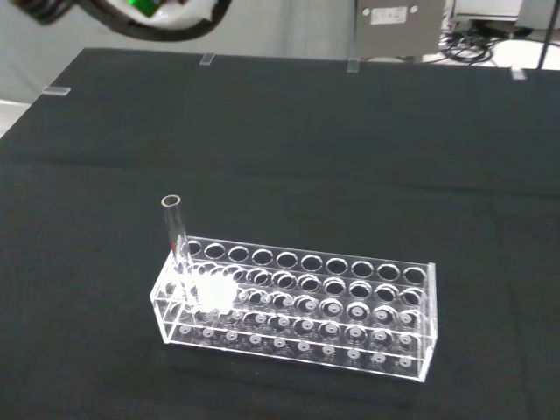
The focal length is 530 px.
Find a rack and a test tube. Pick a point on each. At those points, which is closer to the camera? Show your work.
Rack: at (293, 306), depth ≈ 51.5 cm
Test tube: at (174, 230), depth ≈ 46.8 cm
Compare the depths: 46.8 < 51.5
Closer to the camera: test tube
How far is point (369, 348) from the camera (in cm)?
49.5
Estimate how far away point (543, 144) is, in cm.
74.8
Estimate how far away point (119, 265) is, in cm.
60.1
